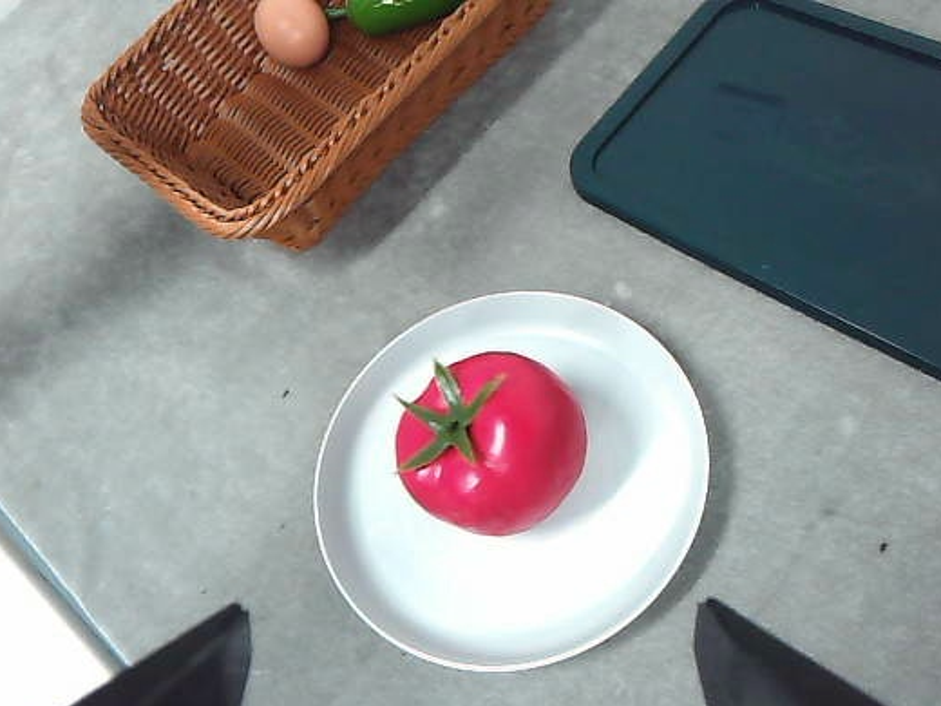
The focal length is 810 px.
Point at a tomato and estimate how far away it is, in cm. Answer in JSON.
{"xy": [491, 442], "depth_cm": 33.0}
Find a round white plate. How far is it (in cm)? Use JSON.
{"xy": [467, 601], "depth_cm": 36.8}
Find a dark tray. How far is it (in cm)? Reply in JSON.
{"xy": [838, 158], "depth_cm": 40.5}
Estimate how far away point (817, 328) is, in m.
0.377
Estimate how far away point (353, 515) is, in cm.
39.7
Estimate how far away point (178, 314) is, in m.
0.496
